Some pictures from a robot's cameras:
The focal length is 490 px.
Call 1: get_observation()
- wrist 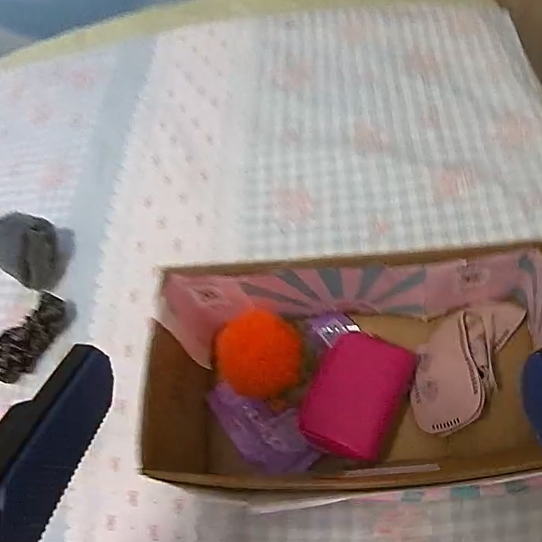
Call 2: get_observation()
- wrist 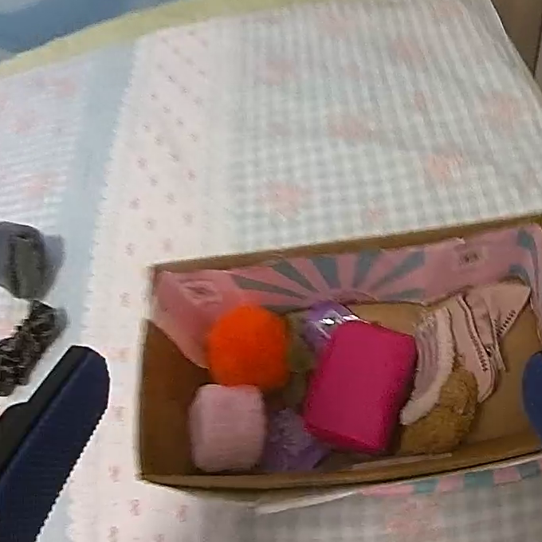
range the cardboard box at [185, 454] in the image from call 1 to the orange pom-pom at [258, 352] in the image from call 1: 4.3 in
